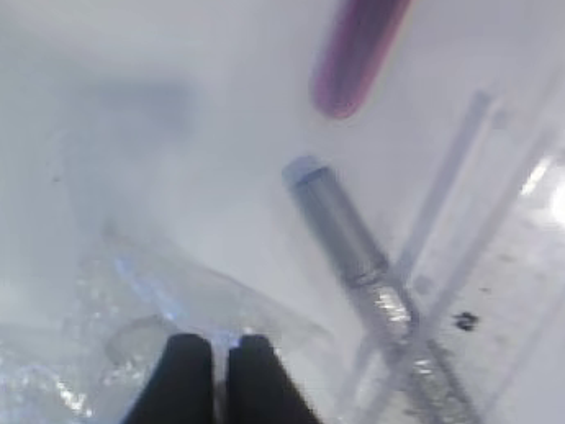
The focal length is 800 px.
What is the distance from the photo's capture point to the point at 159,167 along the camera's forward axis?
0.215m

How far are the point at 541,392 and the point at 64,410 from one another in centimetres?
13.8

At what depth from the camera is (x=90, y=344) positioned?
0.720ft

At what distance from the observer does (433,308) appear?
0.740 ft

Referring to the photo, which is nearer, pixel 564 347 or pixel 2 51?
pixel 2 51

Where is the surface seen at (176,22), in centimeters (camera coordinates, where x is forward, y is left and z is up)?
(21.0, 2.8, 5.0)

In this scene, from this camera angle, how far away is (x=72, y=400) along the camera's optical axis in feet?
0.725

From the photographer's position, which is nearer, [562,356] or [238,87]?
[238,87]

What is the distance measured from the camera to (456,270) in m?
0.225

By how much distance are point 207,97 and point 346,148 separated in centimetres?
4.1

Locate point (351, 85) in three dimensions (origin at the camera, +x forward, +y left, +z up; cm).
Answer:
(21.9, -1.8, 3.4)

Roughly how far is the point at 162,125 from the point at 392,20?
0.067 metres

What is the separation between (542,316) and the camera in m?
0.222

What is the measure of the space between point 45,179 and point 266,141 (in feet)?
0.199

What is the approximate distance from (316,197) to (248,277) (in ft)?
0.100

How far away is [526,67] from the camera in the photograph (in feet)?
0.757

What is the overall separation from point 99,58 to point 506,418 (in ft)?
0.514

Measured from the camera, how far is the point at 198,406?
96mm

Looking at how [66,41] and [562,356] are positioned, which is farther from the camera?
[562,356]

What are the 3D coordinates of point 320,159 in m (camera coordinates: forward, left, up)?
(0.224, -0.010, 0.015)

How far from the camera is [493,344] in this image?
0.732ft
